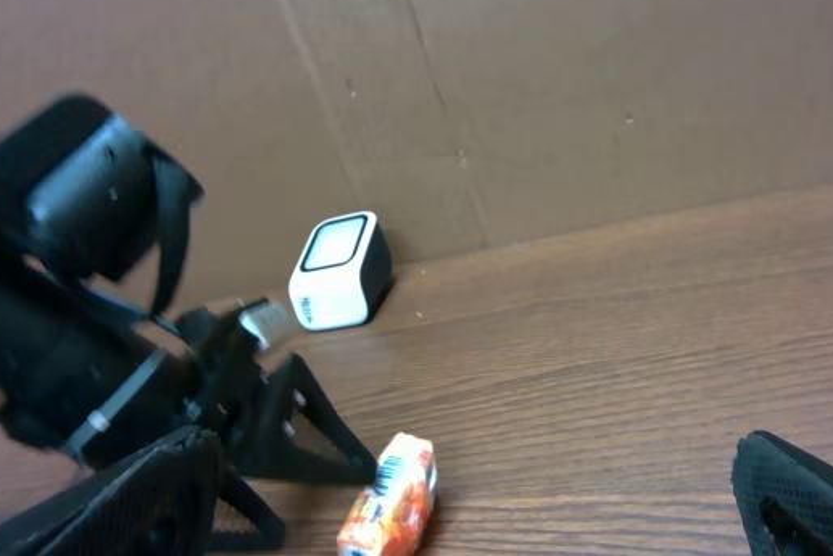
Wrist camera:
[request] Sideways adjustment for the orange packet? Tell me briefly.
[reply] Around 2.1 in to the left.
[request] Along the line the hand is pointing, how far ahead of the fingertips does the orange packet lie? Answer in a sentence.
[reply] The orange packet is 4.5 in ahead.
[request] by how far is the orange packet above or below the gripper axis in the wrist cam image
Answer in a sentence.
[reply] Jog 6.6 in down.
